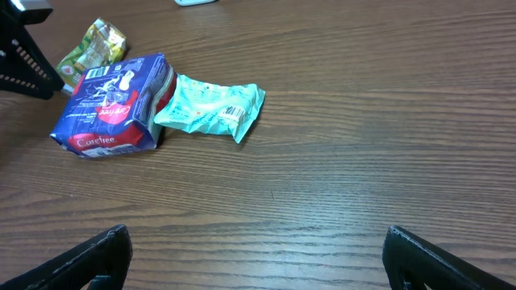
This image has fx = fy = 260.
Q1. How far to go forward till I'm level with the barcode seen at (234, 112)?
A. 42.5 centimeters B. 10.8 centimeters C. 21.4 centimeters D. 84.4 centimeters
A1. C.

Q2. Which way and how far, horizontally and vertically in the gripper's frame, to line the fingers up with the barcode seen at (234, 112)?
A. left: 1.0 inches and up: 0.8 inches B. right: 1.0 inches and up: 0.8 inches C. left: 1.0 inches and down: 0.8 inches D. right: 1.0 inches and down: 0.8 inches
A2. C.

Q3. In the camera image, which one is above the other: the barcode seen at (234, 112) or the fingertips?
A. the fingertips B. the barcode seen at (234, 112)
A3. B.

